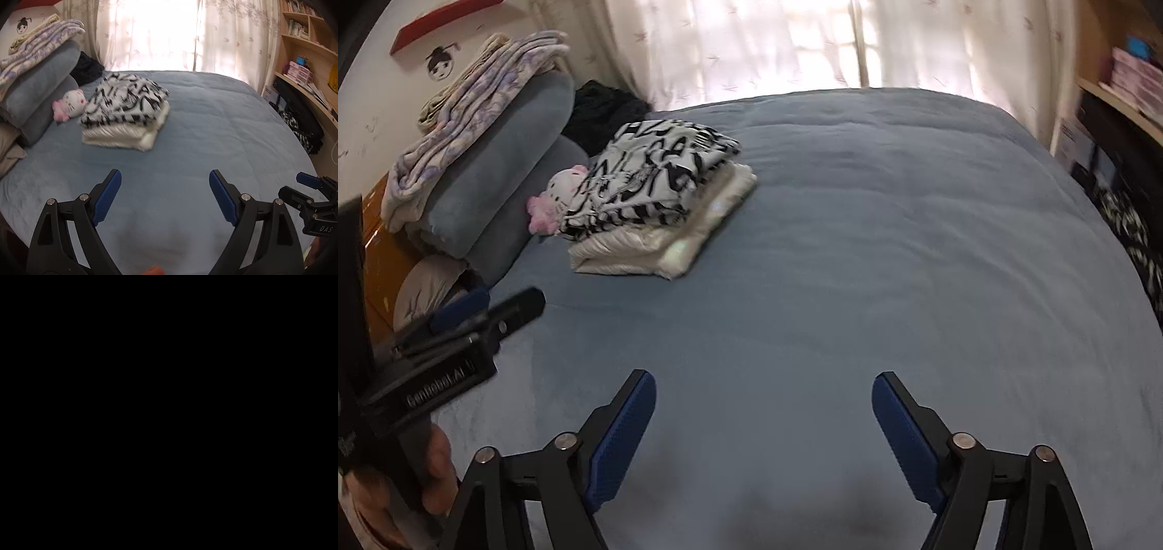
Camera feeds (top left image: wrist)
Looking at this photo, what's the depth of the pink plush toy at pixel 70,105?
59.5 cm
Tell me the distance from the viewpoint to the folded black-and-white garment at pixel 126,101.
46.2 cm
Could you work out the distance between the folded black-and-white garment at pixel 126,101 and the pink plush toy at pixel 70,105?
43.0 cm
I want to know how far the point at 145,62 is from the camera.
134.2 cm
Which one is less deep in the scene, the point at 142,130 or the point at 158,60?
the point at 142,130
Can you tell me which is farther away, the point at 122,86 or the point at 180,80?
the point at 180,80
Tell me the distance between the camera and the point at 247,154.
49.9 cm
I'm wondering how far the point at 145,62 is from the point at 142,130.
122.1 cm
